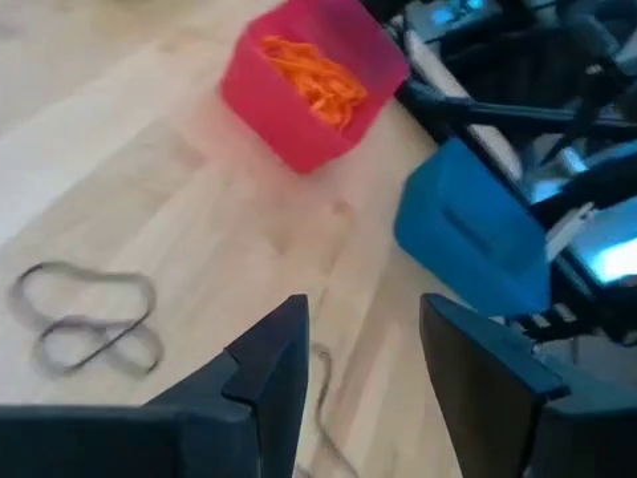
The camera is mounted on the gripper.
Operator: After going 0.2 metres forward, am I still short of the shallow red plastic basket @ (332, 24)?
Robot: yes
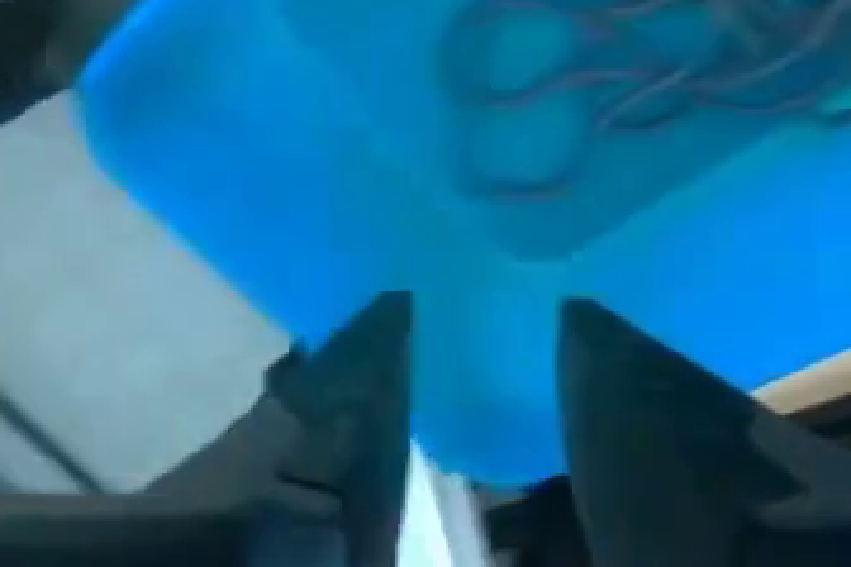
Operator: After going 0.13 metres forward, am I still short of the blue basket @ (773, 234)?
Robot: no
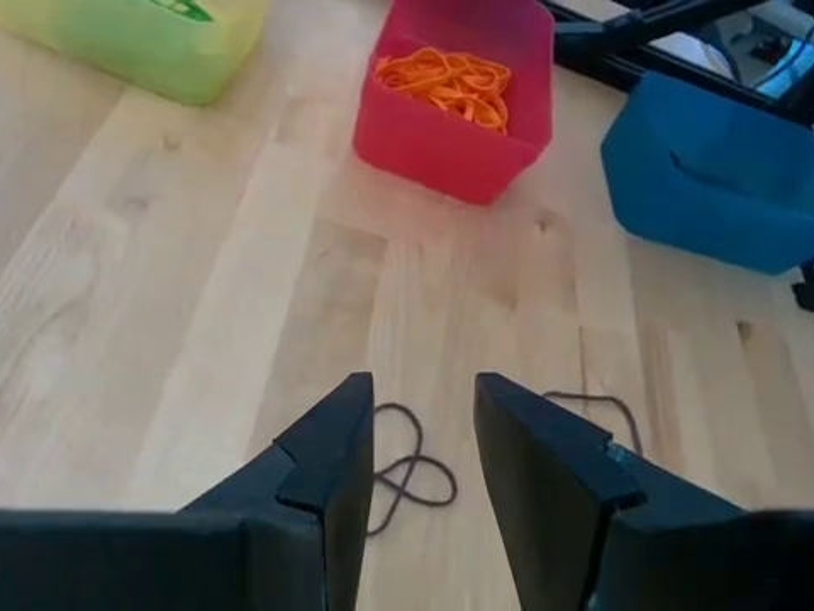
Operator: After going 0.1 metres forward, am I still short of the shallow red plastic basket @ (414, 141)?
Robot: yes
